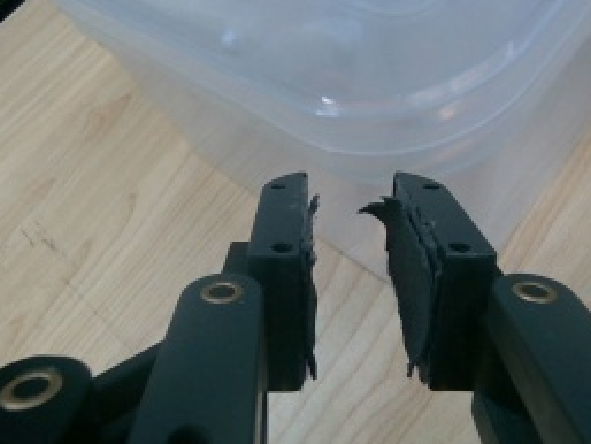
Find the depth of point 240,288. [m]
Point 240,288 sits about 0.08 meters away.
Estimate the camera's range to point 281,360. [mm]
Its depth is about 86 millimeters.
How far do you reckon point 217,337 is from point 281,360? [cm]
~2 centimeters
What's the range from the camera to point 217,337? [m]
Roughly 0.07 meters from the viewpoint.
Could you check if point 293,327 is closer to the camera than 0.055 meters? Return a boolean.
False
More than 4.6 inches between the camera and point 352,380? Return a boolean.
True
